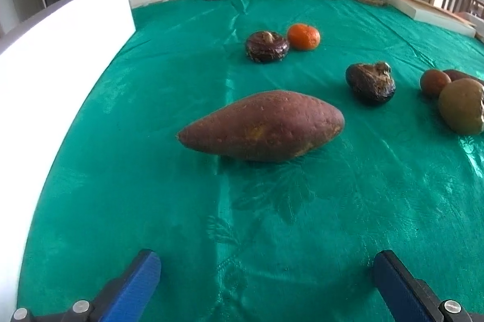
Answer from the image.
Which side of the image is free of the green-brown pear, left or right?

Left

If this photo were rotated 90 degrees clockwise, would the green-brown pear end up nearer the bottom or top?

Bottom

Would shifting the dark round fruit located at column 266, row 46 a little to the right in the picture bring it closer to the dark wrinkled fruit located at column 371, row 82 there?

Yes

